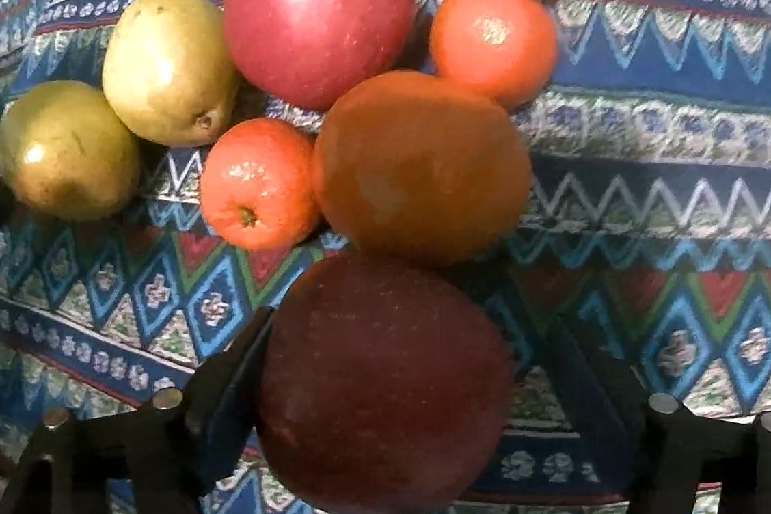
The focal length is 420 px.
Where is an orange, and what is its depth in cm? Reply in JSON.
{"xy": [422, 168], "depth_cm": 10.3}
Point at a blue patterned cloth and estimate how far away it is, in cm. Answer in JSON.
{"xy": [733, 223], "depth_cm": 13.0}
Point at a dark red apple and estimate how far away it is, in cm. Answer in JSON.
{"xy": [384, 402], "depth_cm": 7.7}
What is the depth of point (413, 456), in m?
0.075
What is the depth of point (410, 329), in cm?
8.4
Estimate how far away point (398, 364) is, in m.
0.080
